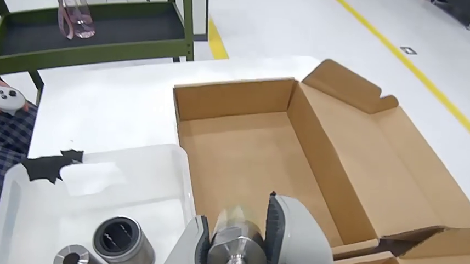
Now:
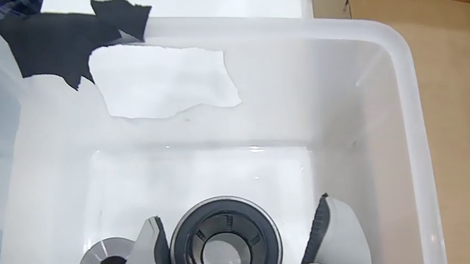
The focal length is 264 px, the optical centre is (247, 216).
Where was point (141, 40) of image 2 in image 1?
[81, 162]
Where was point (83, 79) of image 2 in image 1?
[57, 179]
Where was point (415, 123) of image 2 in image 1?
[185, 174]
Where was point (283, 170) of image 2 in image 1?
[166, 212]
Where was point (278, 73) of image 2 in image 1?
[141, 166]
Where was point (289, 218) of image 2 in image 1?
[170, 234]
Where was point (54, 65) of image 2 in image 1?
[44, 174]
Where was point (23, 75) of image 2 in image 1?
[30, 180]
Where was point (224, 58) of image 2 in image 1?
[115, 164]
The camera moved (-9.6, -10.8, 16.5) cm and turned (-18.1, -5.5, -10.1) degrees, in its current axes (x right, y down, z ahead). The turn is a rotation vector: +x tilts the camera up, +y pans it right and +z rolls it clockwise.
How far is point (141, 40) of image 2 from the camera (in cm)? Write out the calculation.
Same point in image 1: (81, 162)
Lens distortion: too large to triangulate
Depth by eye ≈ 11.1 cm
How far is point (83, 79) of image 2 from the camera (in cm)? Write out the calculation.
Same point in image 1: (57, 179)
Lens distortion: too large to triangulate
Depth by eye ≈ 13.0 cm
